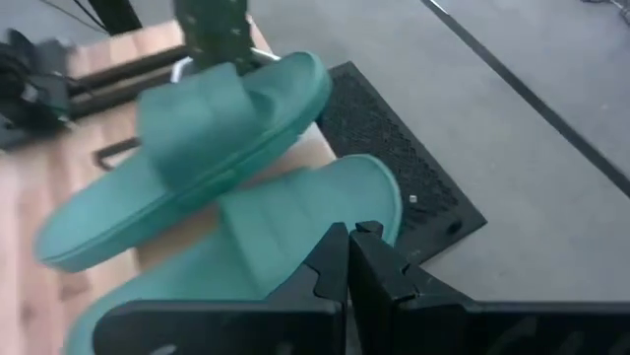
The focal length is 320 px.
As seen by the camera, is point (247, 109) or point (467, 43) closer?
point (247, 109)

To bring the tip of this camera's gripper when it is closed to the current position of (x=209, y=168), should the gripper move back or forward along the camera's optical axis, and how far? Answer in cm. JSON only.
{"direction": "forward", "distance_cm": 10.9}

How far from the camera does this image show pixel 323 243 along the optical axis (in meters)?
0.09

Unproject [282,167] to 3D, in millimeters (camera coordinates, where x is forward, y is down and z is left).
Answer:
(310, -11, 33)

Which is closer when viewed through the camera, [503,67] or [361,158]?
[361,158]

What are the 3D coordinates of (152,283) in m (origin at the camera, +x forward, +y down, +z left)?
(0.233, 0.076, 0.120)

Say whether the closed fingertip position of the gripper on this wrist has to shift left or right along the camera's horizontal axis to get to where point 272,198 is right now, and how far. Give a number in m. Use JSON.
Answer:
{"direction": "left", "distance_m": 0.043}

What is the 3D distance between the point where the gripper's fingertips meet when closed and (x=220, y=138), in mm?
136

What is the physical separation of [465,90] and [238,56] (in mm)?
1639

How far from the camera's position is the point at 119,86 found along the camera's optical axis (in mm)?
550

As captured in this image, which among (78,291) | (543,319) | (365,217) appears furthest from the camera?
(78,291)

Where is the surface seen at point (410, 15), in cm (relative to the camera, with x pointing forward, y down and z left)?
(196.9, -100.9, -58.6)

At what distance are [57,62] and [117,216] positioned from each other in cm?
49.1

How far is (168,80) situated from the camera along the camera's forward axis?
554 mm

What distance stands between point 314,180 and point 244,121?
7.1 centimetres

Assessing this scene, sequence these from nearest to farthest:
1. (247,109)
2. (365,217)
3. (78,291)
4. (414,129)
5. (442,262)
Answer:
(247,109) → (365,217) → (78,291) → (442,262) → (414,129)

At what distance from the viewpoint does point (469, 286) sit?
3.946 ft

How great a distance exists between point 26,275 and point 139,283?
0.30 metres

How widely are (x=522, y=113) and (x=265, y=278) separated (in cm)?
179.1

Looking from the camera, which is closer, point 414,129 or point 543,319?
point 543,319

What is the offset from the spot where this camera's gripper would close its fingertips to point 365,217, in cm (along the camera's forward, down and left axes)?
(13.1, 1.0, -2.6)

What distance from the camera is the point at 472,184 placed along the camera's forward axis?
1.40m

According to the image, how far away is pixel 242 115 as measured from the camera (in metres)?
0.21

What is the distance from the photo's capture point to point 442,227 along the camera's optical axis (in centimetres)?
70.8

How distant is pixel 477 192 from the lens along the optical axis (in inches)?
54.52

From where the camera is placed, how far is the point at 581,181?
55.32 inches

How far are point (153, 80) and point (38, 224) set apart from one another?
0.28m
